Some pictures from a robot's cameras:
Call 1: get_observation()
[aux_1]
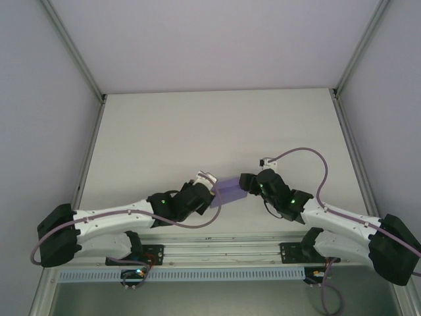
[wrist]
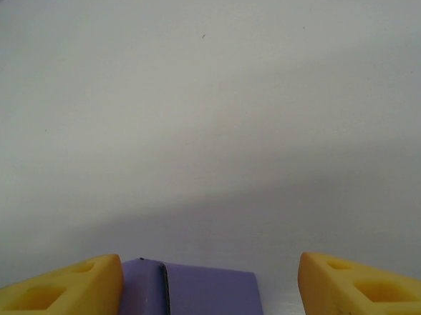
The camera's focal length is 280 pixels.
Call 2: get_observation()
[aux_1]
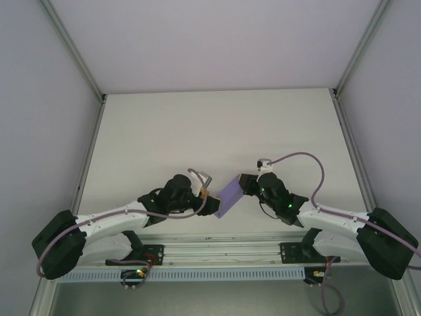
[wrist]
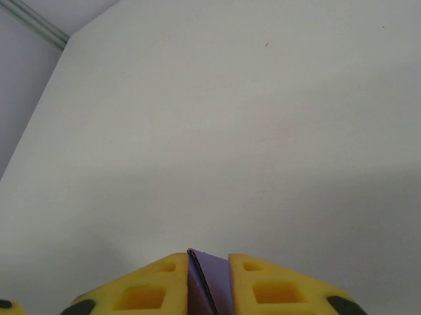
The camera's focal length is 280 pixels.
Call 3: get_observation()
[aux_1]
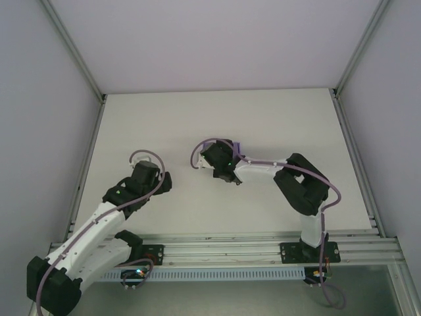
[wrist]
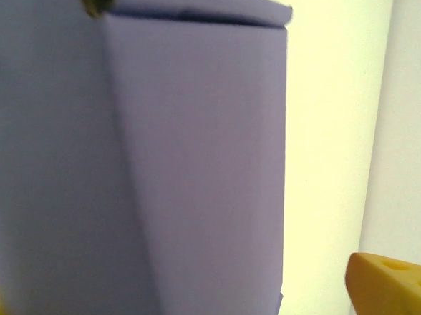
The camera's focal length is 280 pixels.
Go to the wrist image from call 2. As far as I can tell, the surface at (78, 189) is 36.4 cm from the camera.
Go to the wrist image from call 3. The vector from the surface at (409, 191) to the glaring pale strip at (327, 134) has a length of 24.8 cm.
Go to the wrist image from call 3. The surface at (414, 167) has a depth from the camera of 40.6 cm.
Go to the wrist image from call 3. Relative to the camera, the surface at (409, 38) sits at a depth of 36.2 cm.
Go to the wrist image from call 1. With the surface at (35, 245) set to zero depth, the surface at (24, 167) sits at 6.3 cm.
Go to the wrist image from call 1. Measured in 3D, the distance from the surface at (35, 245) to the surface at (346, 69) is 32.5 cm.
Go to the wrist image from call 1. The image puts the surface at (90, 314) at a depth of 7.0 cm.
